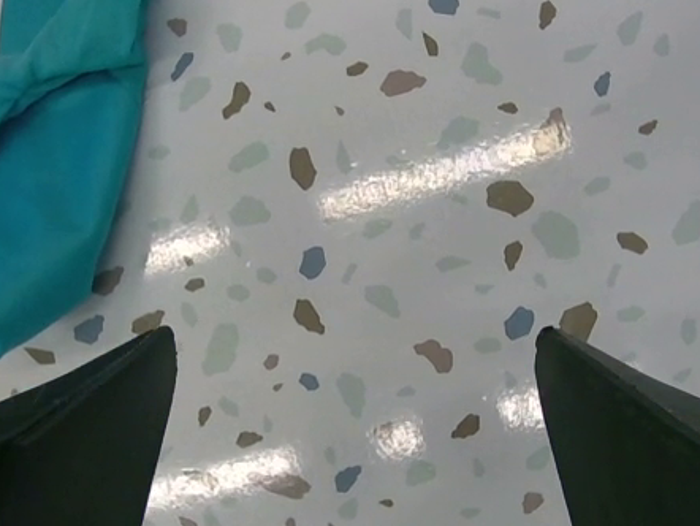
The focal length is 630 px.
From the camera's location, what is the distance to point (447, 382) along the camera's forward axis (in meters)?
0.288

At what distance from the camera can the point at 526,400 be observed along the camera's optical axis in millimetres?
282

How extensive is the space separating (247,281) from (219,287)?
15 mm

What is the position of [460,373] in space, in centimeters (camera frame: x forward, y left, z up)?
(28.7, -5.1, -5.1)

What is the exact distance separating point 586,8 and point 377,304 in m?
0.165

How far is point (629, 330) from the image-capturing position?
0.902ft

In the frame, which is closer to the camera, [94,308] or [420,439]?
[420,439]

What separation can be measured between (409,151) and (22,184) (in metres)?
0.184

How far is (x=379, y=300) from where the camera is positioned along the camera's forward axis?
29.3 centimetres

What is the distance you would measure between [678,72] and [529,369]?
14.8cm

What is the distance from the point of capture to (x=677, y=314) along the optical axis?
272mm

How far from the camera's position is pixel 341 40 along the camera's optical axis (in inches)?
11.68

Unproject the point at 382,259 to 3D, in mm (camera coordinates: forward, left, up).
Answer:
(293, -15, 2)

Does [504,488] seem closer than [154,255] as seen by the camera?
Yes

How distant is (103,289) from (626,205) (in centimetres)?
25.4

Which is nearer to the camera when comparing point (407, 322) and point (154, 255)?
point (407, 322)

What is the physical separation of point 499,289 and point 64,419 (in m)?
0.221

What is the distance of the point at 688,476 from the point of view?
79mm

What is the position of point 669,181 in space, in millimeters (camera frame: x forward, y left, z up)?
(273, -141, 36)

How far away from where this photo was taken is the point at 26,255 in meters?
0.280

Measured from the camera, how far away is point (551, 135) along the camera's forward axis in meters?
0.281
